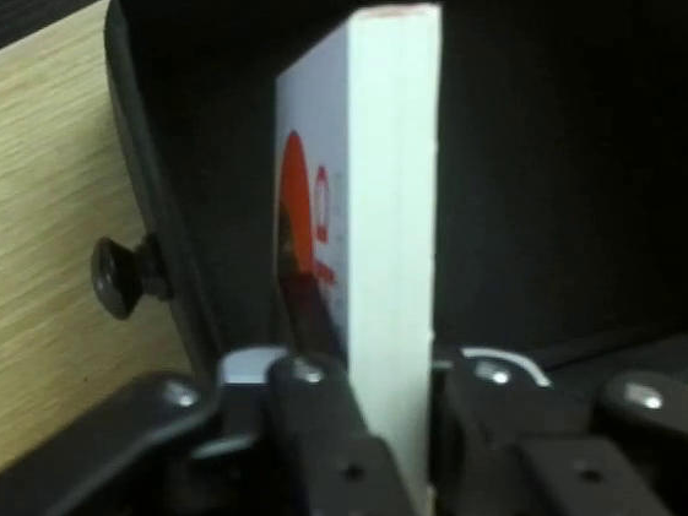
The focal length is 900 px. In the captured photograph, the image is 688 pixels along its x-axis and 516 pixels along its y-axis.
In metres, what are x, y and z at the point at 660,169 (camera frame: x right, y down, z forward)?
(0.095, -0.028, 0.296)

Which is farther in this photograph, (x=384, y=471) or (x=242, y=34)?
(x=242, y=34)

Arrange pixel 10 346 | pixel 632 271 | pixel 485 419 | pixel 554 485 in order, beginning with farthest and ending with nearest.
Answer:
pixel 632 271 → pixel 10 346 → pixel 485 419 → pixel 554 485

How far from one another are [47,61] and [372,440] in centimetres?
21.5

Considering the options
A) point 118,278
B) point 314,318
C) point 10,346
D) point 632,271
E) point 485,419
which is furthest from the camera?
point 632,271

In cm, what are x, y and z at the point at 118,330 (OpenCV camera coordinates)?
(-7.0, 2.3, 27.2)

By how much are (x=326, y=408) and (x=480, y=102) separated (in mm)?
196

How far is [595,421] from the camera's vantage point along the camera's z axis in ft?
0.426

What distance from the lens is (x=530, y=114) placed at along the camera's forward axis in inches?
11.73

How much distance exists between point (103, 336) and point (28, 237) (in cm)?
3.9

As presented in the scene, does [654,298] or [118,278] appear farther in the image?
[654,298]

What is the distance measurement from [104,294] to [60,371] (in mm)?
40

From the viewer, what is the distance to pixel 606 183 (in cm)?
30.0

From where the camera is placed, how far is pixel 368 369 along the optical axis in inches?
5.48

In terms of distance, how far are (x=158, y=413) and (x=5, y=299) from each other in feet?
0.568

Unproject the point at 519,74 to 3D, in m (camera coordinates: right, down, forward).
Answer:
(0.055, -0.059, 0.299)

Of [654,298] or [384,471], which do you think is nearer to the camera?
[384,471]

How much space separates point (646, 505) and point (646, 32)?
215 mm

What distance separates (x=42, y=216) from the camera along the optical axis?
10.69 inches

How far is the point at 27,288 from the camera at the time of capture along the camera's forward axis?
0.880 feet

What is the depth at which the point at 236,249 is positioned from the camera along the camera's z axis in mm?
279

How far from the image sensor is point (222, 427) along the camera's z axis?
120mm

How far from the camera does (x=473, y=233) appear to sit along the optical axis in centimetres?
29.1
